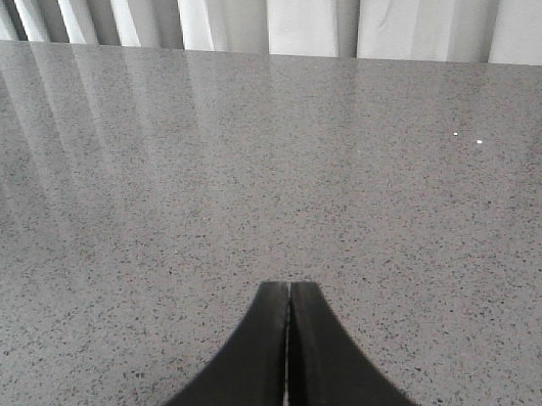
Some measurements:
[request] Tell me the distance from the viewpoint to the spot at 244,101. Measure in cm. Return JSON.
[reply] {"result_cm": 64.6}
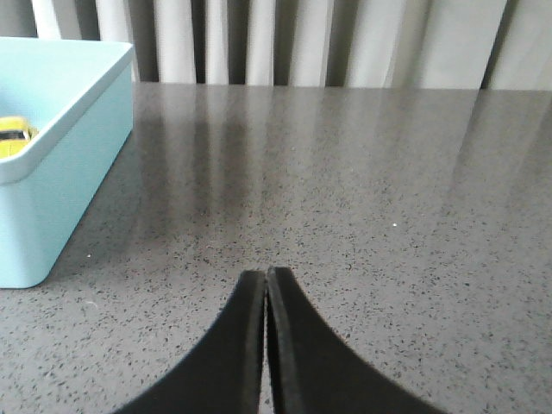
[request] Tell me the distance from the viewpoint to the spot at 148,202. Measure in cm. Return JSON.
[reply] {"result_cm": 41.2}
